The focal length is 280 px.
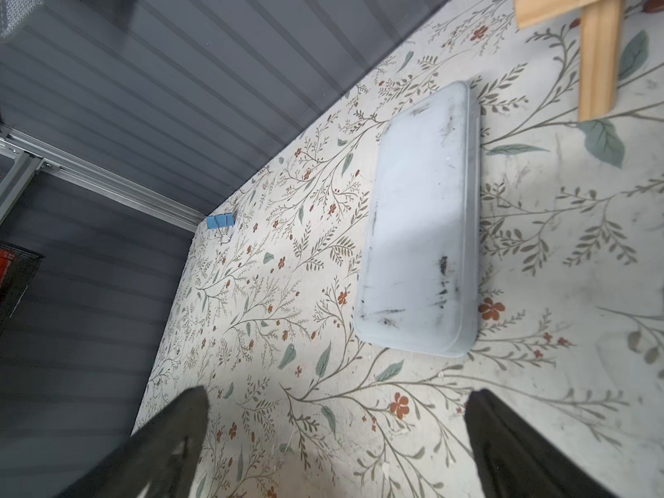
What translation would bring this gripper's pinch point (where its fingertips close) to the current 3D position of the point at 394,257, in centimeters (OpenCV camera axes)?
(4.4, -4.3, 11.4)

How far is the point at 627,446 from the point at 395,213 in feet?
0.55

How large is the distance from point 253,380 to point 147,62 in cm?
48.9

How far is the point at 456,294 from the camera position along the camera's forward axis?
16.6 cm

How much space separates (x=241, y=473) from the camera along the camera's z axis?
30.8cm

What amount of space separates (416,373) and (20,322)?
794mm

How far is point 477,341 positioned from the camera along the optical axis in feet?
0.58

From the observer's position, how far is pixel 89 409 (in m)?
0.62

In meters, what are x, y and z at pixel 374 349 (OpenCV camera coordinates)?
(0.036, 0.078, 0.233)

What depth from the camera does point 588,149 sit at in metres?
0.16

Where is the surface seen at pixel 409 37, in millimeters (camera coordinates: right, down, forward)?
(99, -249, 347)

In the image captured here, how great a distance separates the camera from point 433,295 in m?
0.18

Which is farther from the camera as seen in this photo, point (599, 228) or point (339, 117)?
point (339, 117)

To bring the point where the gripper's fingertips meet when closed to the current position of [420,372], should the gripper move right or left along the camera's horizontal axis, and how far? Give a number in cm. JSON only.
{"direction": "right", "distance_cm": 6.0}

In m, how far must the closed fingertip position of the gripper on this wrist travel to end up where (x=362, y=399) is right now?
0.15

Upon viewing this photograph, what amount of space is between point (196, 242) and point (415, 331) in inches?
29.60

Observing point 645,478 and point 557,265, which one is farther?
point 557,265

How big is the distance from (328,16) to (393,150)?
0.25 metres

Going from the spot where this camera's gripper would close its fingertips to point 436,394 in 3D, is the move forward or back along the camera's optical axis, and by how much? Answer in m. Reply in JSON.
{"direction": "forward", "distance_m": 0.089}

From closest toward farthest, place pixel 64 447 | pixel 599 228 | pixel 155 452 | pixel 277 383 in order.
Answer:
pixel 155 452 → pixel 599 228 → pixel 277 383 → pixel 64 447

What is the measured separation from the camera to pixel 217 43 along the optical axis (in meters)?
0.42

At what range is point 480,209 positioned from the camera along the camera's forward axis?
203mm

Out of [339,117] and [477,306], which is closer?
[477,306]

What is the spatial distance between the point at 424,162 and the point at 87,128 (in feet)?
2.35

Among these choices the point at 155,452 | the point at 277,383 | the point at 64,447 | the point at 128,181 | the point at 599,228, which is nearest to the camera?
the point at 155,452

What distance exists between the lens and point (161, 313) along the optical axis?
758mm

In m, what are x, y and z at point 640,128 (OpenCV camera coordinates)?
(0.172, -0.063, 0.149)
